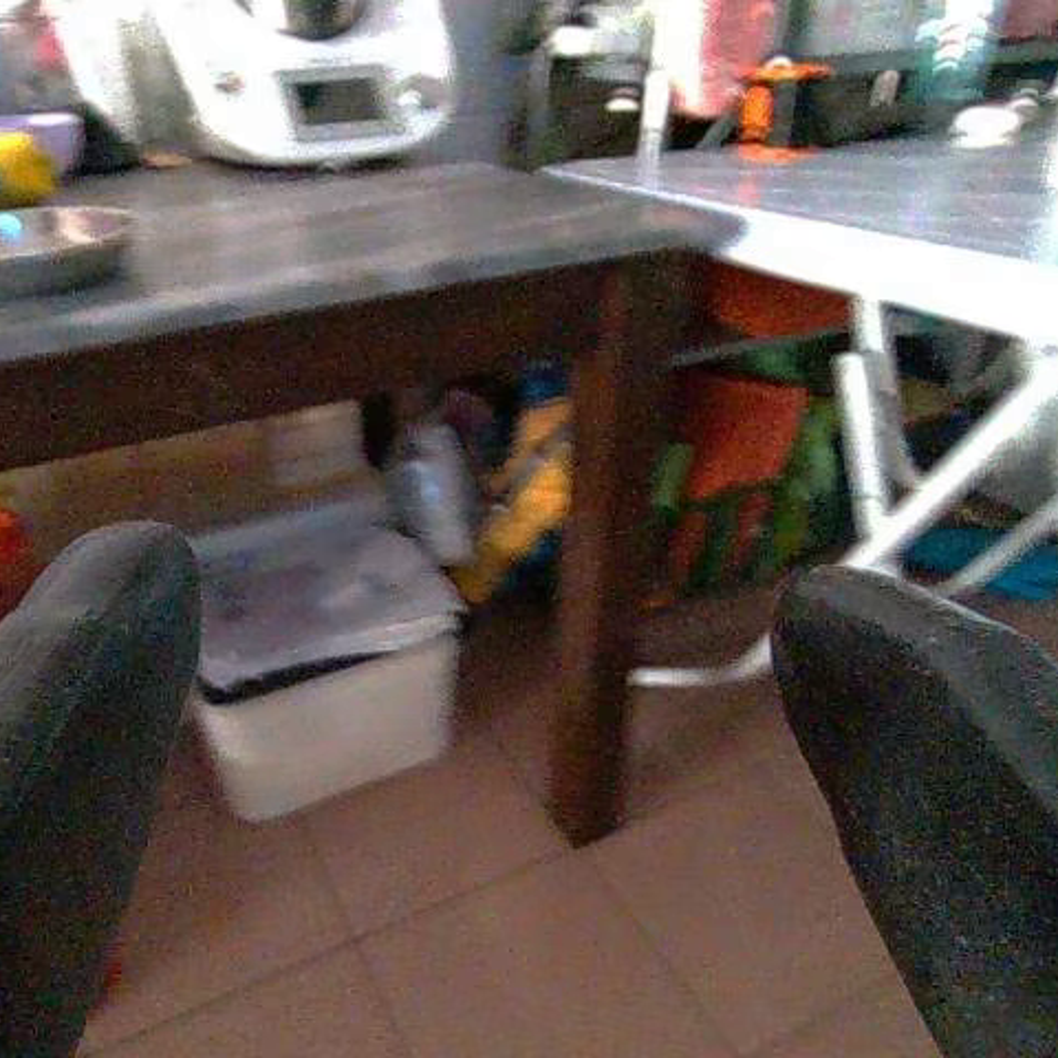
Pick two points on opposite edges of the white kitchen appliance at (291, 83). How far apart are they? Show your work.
Actual size ≈ 27.8 cm
Opposite edges: (184, 83), (455, 83)
Size in pixels = 455 − 184 = 271 px
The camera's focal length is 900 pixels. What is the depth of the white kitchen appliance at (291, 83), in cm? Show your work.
Distance = focal length × actual size ÷ size in pixels = 900 × 27.8 ÷ 271 = 92.3 cm
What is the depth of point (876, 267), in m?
0.61
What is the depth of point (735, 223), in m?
0.72
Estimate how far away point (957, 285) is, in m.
0.56
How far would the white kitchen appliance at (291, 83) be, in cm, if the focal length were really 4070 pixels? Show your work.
Distance = focal length × actual size ÷ size in pixels = 4070 × 27.8 ÷ 271 = 417.5 cm
